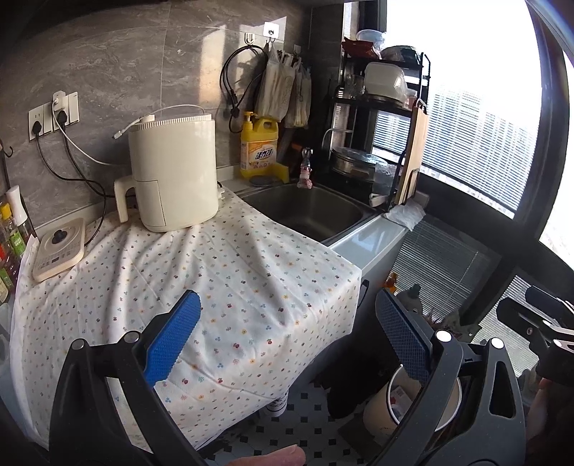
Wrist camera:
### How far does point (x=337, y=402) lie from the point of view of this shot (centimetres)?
86.3 centimeters

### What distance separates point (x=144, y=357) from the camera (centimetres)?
6.1 centimeters

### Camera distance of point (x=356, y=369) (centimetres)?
102.4 centimeters

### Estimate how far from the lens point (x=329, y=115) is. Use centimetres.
75.8 centimeters

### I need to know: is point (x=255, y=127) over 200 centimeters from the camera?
no

